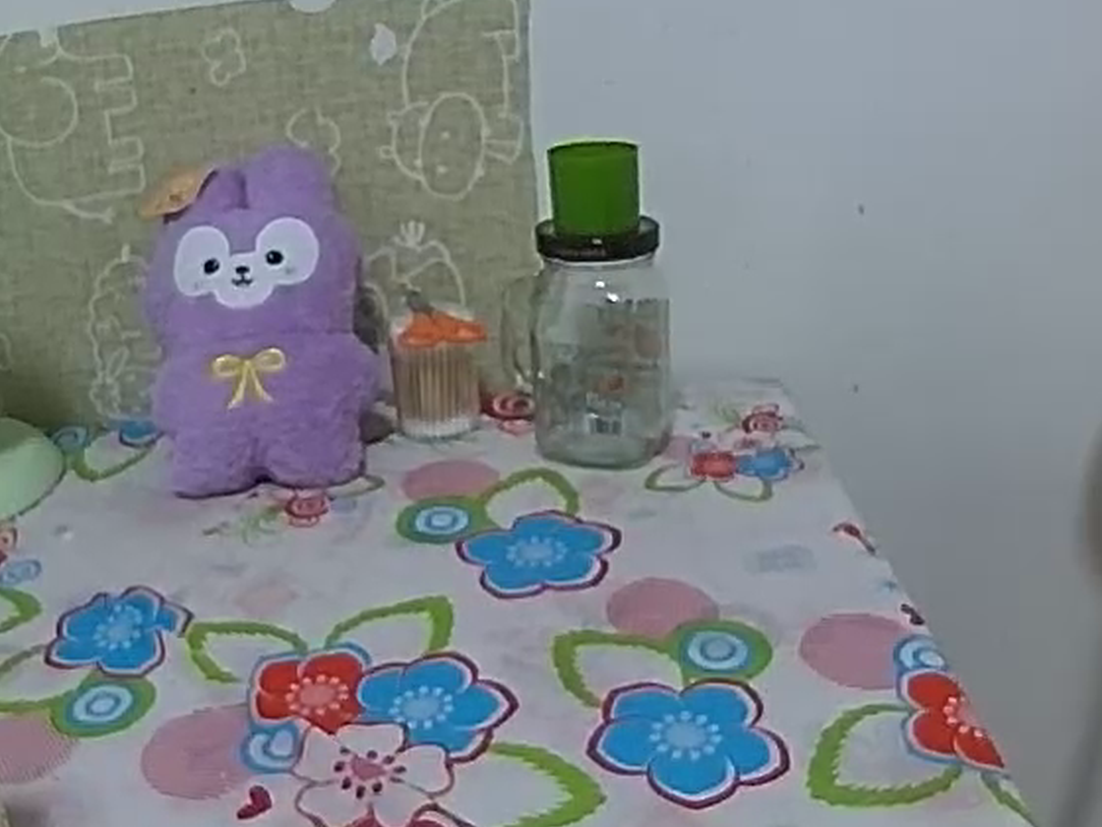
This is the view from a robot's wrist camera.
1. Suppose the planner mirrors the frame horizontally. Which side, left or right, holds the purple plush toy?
Right.
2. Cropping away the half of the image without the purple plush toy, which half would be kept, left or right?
Left.
